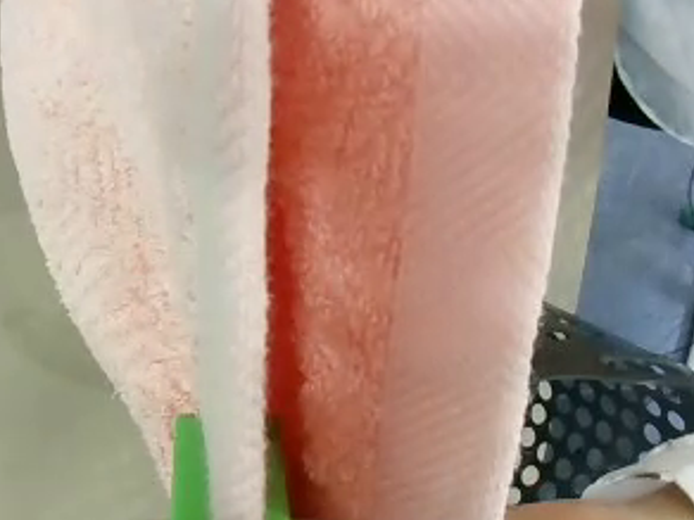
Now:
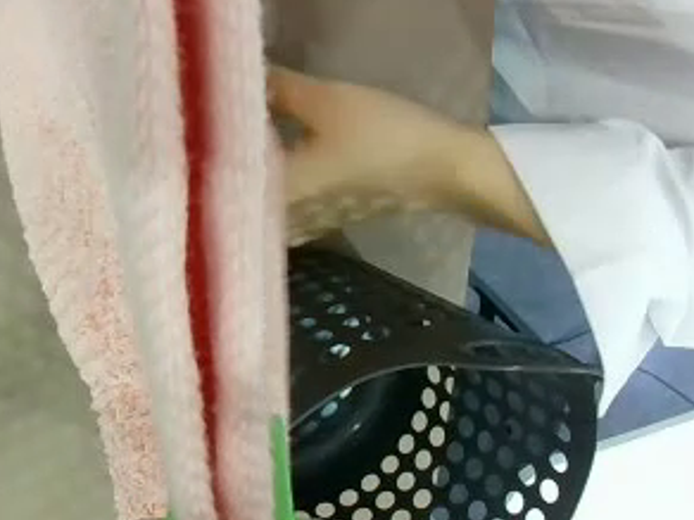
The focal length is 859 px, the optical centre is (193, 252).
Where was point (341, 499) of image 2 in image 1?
hidden
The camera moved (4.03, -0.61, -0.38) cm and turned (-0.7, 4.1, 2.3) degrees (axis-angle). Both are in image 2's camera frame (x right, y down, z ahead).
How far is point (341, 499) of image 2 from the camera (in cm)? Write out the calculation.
In image 1: hidden, so can't triangulate
Depth ≈ 61.3 cm
